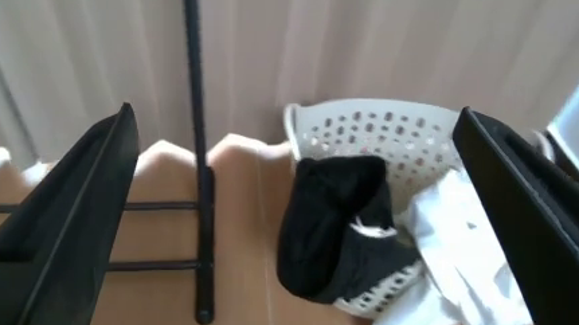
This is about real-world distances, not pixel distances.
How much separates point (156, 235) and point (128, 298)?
0.525 feet

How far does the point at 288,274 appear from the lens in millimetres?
673

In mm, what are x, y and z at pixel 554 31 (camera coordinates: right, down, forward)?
(619, -308, 1041)

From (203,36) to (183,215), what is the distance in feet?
1.415

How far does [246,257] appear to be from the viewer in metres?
1.009

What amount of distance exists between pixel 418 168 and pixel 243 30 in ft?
1.669

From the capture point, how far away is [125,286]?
3.044 feet

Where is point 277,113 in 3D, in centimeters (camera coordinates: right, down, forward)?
(-3.3, -12.8, 113.6)

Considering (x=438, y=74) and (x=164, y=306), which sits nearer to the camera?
(x=164, y=306)

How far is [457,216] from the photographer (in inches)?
26.87

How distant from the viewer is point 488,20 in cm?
99.9

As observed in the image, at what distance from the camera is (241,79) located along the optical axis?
1.061 m

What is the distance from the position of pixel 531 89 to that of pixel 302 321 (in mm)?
841

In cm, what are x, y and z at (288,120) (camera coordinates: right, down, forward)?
(-0.3, -7.3, 75.5)

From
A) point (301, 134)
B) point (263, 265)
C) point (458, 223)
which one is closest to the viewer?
point (458, 223)

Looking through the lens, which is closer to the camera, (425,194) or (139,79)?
(425,194)

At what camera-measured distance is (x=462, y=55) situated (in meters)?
1.066

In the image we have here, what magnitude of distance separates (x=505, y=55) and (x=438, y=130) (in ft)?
0.990

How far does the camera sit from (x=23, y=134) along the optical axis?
1.037m

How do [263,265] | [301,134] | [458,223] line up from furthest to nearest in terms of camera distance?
[263,265], [301,134], [458,223]

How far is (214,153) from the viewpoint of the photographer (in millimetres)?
1206

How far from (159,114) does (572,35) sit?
1030 millimetres

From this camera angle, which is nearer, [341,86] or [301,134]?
[301,134]
